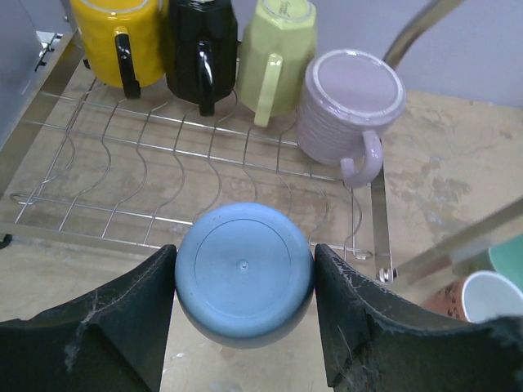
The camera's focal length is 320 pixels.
Question: Any idea how wide the cup near 353,94 is (centimeters)? Digits only.
Answer: 8.7

Question: For this image, determine the depth of the black handle near 131,85. In centimeters, please. Digits only.
Answer: 32.4

